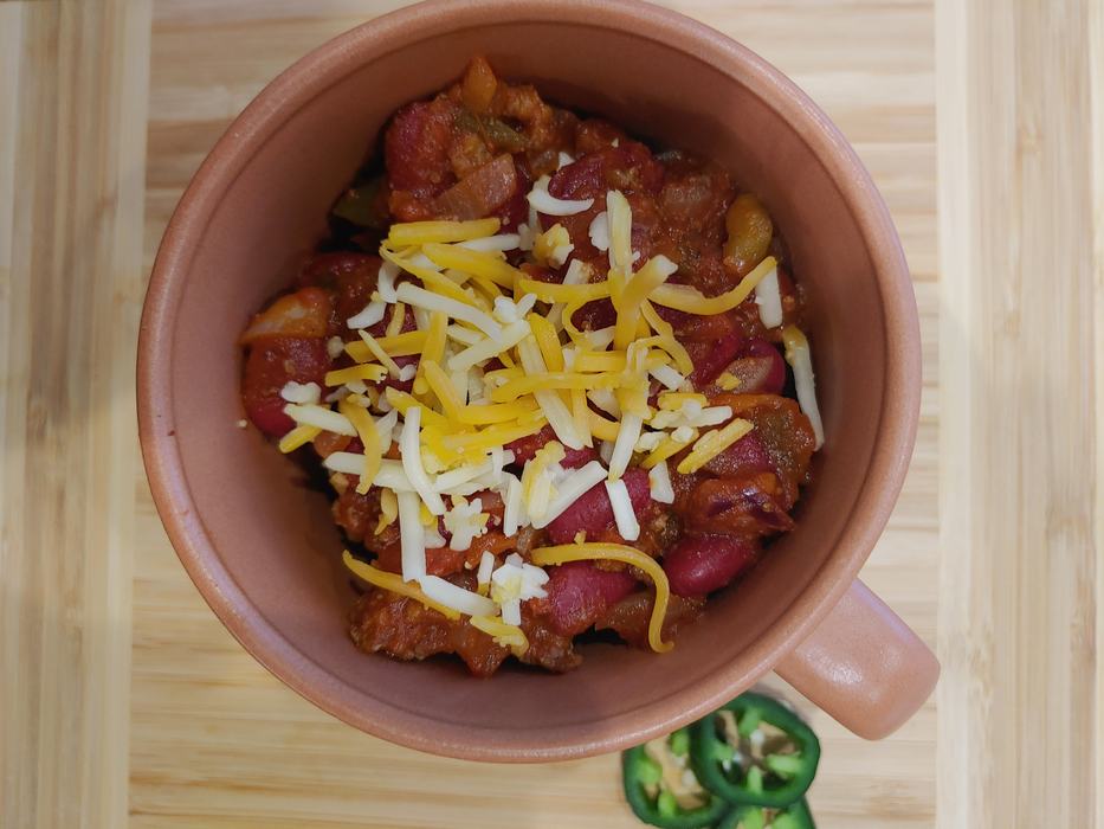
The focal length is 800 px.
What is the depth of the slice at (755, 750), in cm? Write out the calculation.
Edge pixels: (690, 750), (820, 750)
True size: about 3.0 cm
Size in pixels = 820 - 690 = 130 px
Distance from the camera = focal length * true size / size in pixels = 800 * 3.0 / 130 = 18.5 cm
